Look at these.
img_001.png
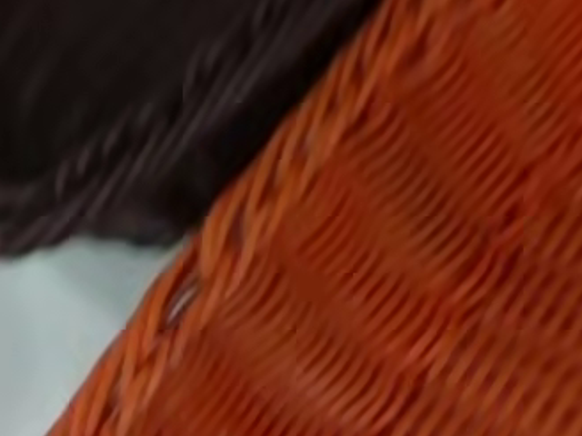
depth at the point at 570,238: 12.2 inches
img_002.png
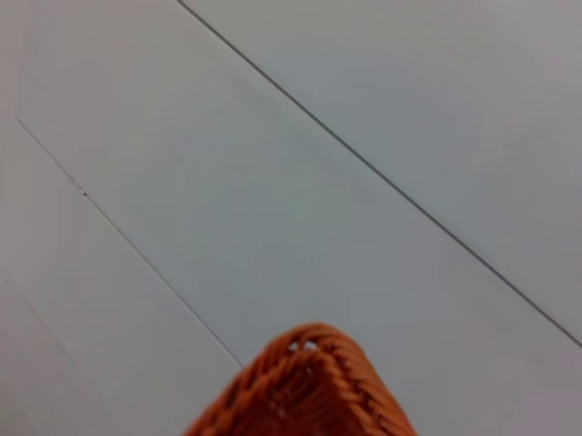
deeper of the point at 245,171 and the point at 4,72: the point at 4,72
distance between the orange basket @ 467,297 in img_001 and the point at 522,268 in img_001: 0.7 inches
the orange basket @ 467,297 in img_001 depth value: 11.9 inches
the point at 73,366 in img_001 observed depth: 12.7 inches
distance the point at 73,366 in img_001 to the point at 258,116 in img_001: 4.2 inches
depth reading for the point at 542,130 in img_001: 12.3 inches
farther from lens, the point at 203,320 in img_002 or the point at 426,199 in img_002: the point at 203,320 in img_002
